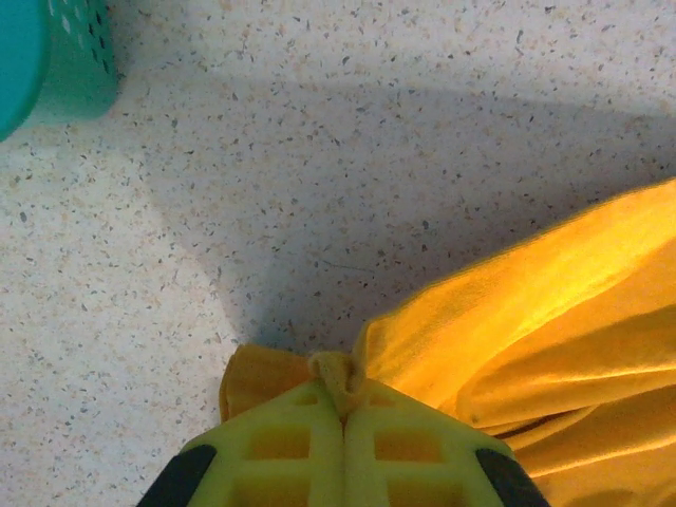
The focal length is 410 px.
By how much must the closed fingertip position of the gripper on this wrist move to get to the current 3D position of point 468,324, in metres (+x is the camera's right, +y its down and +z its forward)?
(0.058, -0.002, 0.094)

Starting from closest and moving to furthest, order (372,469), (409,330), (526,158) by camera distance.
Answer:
(372,469)
(409,330)
(526,158)

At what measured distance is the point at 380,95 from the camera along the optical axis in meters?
0.204

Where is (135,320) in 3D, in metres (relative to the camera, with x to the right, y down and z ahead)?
(-0.108, 0.036, 0.219)

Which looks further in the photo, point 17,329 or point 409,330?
point 17,329

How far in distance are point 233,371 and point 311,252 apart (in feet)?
0.228

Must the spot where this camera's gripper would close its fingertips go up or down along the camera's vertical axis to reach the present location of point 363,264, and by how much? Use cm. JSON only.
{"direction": "up", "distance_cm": 2.8}

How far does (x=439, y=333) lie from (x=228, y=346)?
0.111 metres

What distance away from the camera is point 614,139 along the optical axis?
0.204 meters

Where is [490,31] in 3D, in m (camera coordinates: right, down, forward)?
(0.075, -0.109, 0.200)

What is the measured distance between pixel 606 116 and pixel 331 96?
0.452 ft

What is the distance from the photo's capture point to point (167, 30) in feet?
0.668

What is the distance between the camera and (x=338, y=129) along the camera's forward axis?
0.677 feet

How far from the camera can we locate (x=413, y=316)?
0.575 ft

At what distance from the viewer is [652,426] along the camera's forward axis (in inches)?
8.01

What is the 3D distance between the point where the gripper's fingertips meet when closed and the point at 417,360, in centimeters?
9.6

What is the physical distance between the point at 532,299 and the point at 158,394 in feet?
0.657

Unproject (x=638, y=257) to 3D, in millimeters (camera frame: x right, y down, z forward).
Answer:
(147, 2, 199)

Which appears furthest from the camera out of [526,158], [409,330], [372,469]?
[526,158]

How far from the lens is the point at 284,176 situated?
0.209m

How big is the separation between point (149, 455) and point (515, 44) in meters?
0.290

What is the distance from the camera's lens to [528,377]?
0.666ft

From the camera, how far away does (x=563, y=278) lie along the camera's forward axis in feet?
0.636

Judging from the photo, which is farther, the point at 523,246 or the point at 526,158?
the point at 526,158

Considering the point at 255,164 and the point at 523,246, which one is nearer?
the point at 523,246

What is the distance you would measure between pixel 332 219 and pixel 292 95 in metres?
0.065

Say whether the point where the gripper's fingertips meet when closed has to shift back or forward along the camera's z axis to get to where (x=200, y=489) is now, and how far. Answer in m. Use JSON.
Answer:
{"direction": "back", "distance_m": 0.039}
